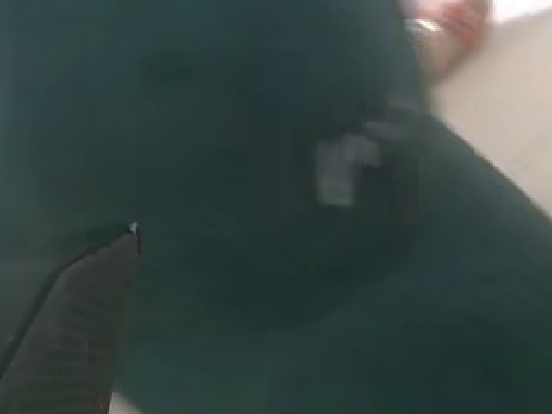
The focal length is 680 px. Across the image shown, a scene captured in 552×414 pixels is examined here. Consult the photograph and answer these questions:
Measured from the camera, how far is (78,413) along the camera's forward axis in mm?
77

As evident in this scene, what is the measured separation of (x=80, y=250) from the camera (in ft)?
0.270

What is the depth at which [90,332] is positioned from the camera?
0.082 m

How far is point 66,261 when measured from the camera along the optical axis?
7.8cm

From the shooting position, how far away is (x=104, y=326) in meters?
0.087
